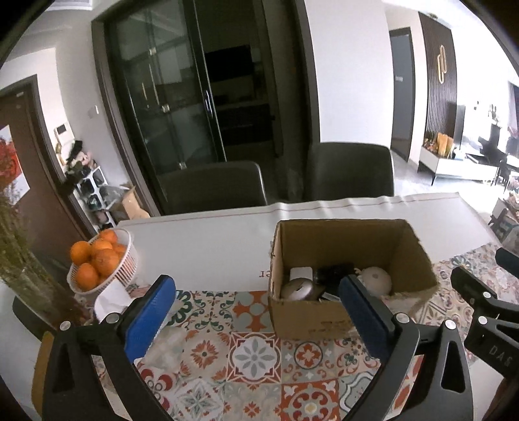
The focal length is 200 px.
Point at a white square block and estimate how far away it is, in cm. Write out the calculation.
Location: (299, 274)
Opposite edges: (289, 273), (312, 273)
Apparent size = 312 − 289 = 23 px
True size ≈ 4.4 cm
Depth = focal length × true size / apparent size = 200 × 4.4 / 23 = 38.3 cm
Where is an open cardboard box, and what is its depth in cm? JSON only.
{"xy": [308, 320], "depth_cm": 23.7}
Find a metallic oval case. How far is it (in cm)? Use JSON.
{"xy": [297, 290], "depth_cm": 31.5}
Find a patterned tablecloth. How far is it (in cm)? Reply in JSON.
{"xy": [253, 356], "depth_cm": 29.0}
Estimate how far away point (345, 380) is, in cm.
22.5
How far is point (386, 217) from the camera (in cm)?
50.6
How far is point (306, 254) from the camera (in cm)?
36.0
